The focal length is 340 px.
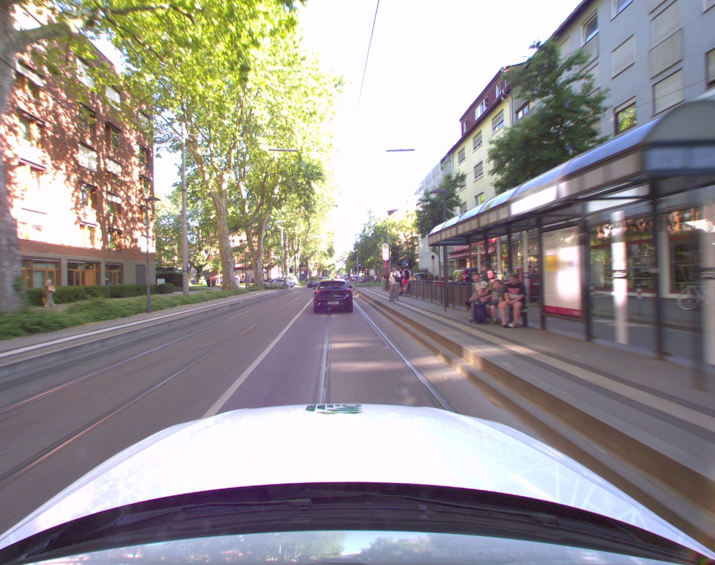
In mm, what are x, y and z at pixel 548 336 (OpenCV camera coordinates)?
(3614, 1006, 6916)

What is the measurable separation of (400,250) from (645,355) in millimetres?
65686

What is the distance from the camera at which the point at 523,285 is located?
8233mm

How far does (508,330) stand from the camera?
7.47m

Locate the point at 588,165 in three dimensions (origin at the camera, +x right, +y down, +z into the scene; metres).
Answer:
(2.85, -1.45, 4.49)

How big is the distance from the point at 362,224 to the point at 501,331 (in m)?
57.4

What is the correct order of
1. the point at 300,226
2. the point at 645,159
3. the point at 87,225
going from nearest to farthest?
1. the point at 645,159
2. the point at 87,225
3. the point at 300,226

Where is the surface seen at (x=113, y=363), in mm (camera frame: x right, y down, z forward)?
(-4668, 1526, 6178)

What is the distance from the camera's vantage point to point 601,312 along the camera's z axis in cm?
1184

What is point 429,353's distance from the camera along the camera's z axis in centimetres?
664

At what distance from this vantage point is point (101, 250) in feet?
87.1

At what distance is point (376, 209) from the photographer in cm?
6151

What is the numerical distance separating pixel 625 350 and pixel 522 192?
286 cm

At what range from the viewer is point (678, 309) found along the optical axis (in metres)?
11.6

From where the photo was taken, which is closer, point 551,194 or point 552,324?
point 551,194

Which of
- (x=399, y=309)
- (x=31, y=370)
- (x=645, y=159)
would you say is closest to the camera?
(x=645, y=159)

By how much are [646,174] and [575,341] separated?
342cm

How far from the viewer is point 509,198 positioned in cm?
630

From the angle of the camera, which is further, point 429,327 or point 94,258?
point 94,258

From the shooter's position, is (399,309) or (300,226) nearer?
(399,309)

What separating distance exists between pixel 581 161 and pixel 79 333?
10.6 meters

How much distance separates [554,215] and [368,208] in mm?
56115

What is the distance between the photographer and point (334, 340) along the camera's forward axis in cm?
832
